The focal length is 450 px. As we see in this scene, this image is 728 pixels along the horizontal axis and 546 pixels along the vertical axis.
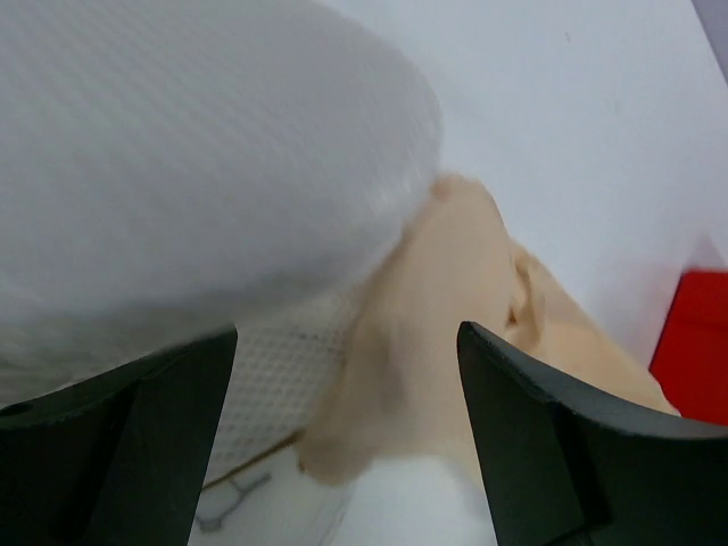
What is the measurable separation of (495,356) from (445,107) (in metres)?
0.183

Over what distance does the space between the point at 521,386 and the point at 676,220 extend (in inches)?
17.30

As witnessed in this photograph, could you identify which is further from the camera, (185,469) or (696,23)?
(696,23)

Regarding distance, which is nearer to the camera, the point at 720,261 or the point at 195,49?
the point at 195,49

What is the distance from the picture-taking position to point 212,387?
0.424 feet

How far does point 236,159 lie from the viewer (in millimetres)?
188

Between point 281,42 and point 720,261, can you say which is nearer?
point 281,42

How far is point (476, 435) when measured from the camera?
129 millimetres

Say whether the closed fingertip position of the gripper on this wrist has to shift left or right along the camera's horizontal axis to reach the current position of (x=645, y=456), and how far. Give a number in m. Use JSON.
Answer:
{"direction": "right", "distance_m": 0.039}

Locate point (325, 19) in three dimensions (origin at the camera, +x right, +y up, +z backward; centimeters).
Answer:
(-1.7, 11.9, -20.5)

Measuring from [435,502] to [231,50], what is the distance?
283 mm

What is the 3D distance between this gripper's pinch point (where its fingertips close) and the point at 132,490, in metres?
0.078

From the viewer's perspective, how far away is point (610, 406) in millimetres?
78

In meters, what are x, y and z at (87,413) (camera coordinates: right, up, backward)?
(-0.046, -0.023, -0.074)

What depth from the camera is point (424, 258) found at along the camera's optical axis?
0.233m

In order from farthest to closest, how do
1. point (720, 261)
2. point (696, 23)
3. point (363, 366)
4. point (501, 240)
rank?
point (720, 261) > point (696, 23) > point (501, 240) > point (363, 366)

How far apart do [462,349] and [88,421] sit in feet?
0.353

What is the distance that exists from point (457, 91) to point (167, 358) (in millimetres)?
219

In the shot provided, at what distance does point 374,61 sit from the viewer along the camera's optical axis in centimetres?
22.2

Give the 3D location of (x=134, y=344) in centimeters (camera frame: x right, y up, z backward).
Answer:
(-9.1, -2.7, -17.7)

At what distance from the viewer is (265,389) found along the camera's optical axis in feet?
0.695

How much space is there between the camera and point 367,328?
0.229 meters

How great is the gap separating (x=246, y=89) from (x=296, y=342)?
0.117 meters

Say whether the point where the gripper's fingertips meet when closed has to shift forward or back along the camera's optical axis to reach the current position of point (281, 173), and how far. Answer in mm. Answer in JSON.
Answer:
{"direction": "forward", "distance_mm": 48}

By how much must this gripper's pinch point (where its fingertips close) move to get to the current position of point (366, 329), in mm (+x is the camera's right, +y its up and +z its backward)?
(8, -10, -80)

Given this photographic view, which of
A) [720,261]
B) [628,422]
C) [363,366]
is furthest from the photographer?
[720,261]

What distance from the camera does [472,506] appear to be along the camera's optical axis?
312 mm
